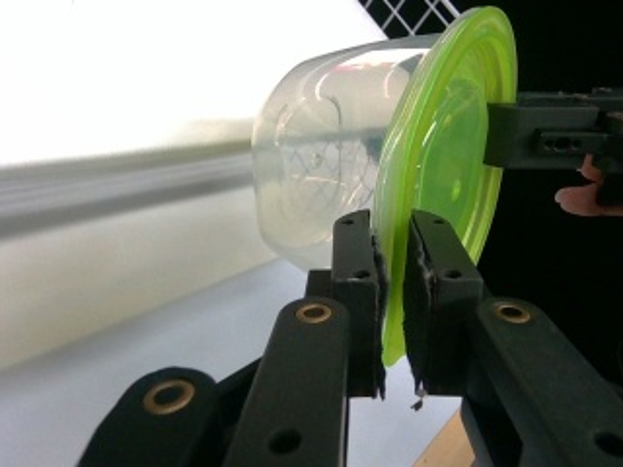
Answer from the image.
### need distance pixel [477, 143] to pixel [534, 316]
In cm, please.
11

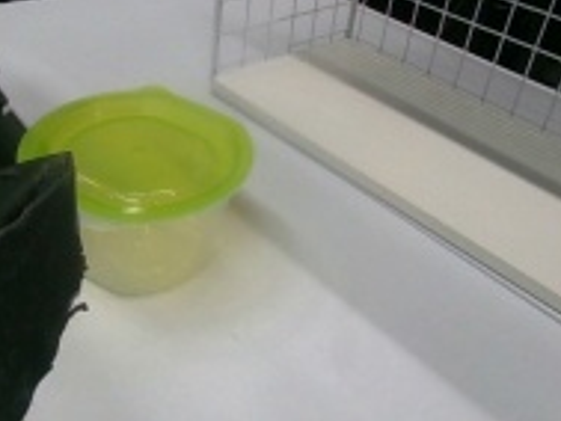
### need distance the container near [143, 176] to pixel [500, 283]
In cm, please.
19

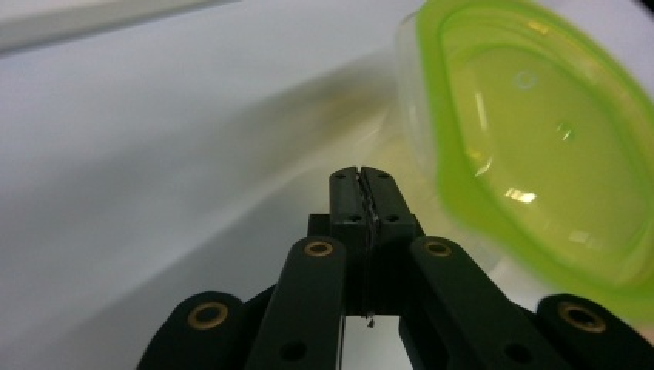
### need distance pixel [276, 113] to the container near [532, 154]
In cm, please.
14

